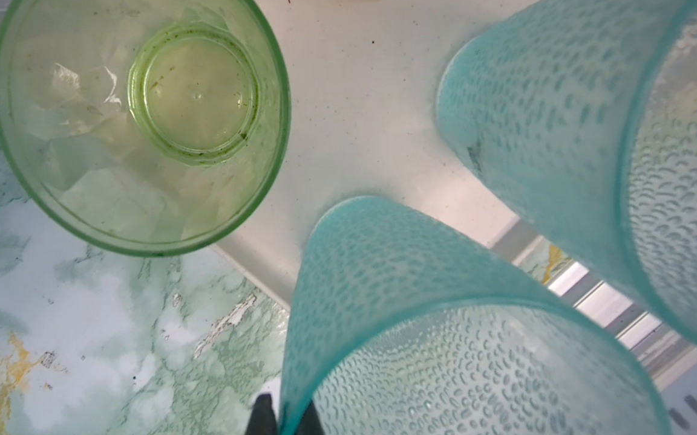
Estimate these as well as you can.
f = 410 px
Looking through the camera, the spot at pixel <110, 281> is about 19 cm away.
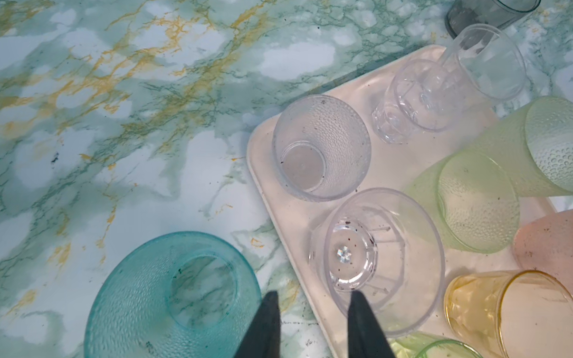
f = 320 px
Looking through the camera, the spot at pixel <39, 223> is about 27 cm away.
